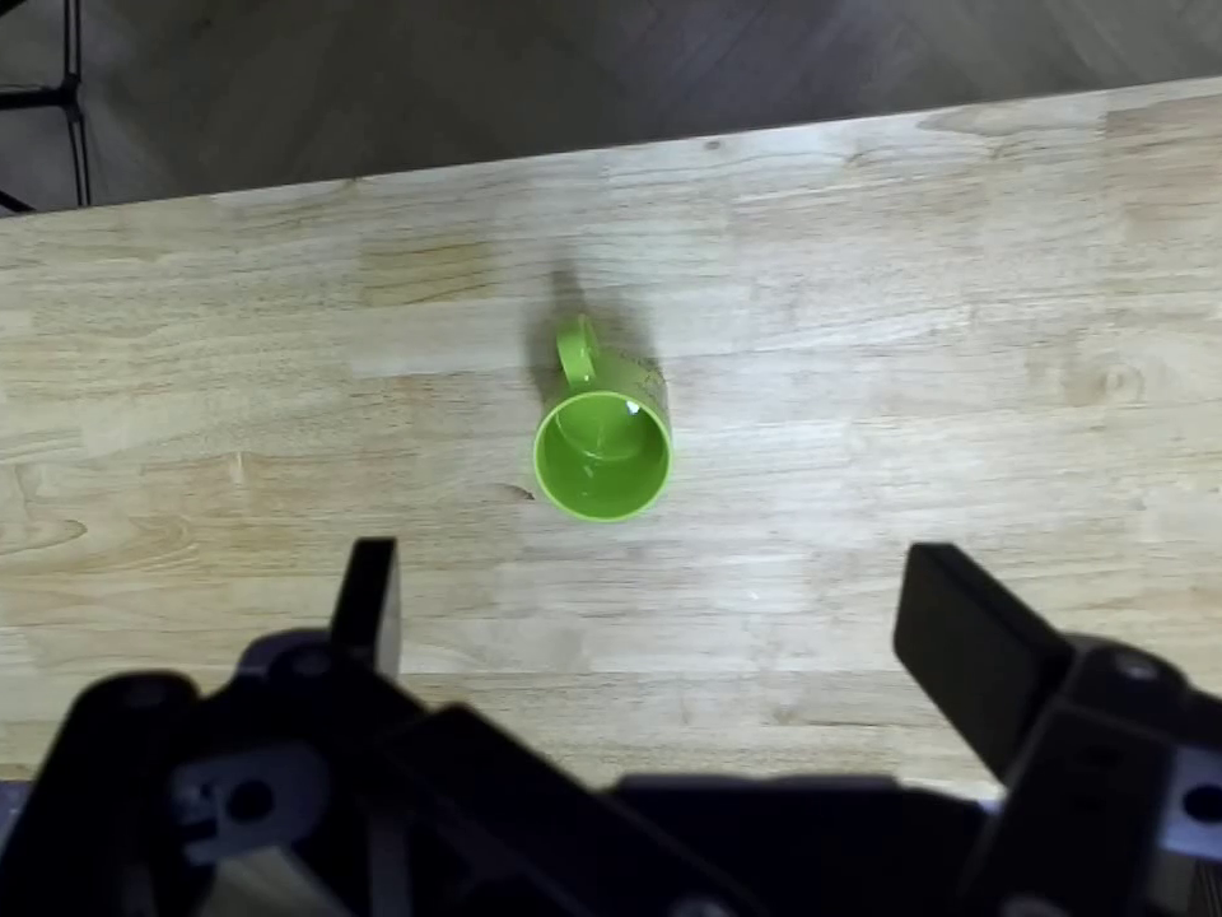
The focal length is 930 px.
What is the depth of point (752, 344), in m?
0.619
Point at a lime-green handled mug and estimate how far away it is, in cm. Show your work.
Position in the image: (602, 450)
Opposite edges: (588, 520), (623, 354)
Apparent size = sqrt((623 - 588)^2 + (520 - 354)^2) = 170 px
True size ≈ 11.2 cm
Depth = focal length * true size / apparent size = 930 * 11.2 / 170 = 61.3 cm
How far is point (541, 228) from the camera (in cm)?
61.2
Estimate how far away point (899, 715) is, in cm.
71.5
